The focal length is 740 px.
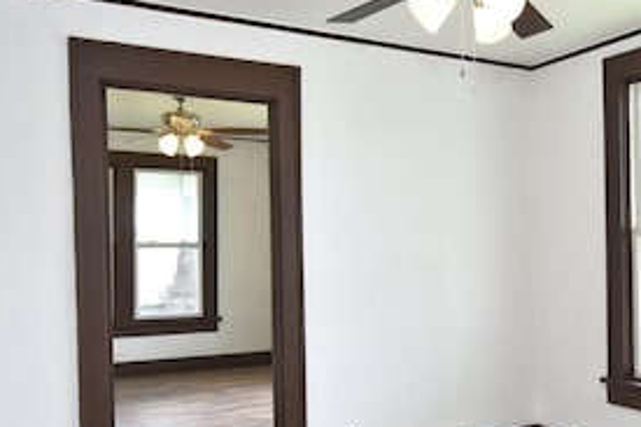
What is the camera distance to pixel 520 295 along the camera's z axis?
4.95 meters

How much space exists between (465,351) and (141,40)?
2.64 metres

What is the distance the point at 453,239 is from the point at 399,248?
412 mm

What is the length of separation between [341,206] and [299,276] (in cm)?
49

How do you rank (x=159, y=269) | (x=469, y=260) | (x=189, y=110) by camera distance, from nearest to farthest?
(x=469, y=260) < (x=189, y=110) < (x=159, y=269)

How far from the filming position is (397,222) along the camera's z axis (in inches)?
180

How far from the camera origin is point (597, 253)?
4386 mm

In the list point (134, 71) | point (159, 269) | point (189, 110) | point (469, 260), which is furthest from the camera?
point (159, 269)

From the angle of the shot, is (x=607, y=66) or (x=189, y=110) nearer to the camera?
(x=607, y=66)

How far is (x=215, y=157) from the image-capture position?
9055 mm

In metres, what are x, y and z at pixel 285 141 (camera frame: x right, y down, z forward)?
(-0.17, -0.40, 4.29)

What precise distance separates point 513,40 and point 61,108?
248cm

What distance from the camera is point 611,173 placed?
4.26 meters

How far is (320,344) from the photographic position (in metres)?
4.31

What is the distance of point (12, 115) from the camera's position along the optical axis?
149 inches

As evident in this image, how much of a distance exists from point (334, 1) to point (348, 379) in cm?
211

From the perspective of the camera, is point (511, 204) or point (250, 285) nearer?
point (511, 204)

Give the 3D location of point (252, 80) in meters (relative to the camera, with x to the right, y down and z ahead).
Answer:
(-0.34, -0.72, 4.25)

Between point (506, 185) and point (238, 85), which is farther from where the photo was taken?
point (506, 185)

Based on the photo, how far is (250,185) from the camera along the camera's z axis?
9.09 metres

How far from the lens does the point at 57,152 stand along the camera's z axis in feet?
12.7

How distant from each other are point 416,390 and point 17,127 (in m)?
2.59

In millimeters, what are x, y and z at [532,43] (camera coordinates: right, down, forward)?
(1309, -1043, 4446)
